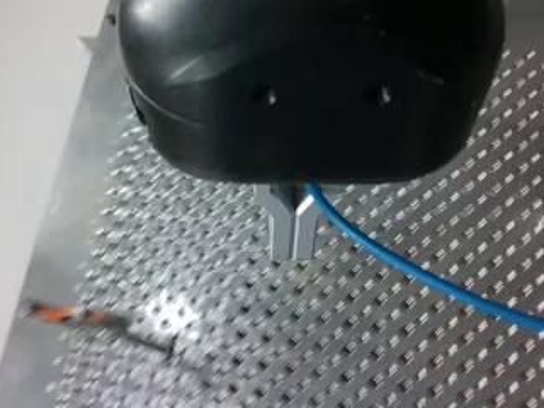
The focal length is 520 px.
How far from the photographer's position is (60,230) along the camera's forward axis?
17.46 inches

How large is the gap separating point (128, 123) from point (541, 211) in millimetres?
354

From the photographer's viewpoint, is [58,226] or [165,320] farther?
[58,226]

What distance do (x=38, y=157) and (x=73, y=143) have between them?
4.0cm

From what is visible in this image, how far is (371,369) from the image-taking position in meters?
0.37

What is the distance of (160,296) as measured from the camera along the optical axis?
41.0cm

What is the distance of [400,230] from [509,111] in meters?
0.14

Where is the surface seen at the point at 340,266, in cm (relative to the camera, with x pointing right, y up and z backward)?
(5.3, -4.8, -40.1)

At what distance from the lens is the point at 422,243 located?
1.315ft

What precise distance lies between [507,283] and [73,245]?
0.34m

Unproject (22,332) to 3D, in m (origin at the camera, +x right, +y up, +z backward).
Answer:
(-0.202, -0.104, -0.412)

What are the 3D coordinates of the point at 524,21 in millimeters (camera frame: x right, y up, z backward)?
(221, 160, -468)

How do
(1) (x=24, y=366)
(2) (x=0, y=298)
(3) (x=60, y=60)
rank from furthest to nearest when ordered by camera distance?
(3) (x=60, y=60)
(2) (x=0, y=298)
(1) (x=24, y=366)

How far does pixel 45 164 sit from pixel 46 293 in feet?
0.42

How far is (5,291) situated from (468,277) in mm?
374

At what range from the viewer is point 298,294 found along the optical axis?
397 mm

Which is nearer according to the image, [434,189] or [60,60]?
[434,189]

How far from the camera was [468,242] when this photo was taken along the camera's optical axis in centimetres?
39.7

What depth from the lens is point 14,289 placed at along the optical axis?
0.43 meters

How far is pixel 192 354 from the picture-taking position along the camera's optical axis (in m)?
0.39

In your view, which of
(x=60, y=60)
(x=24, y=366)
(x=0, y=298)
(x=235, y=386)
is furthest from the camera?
(x=60, y=60)

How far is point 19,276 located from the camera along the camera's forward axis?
43.7 cm

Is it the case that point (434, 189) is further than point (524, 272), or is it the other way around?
point (434, 189)
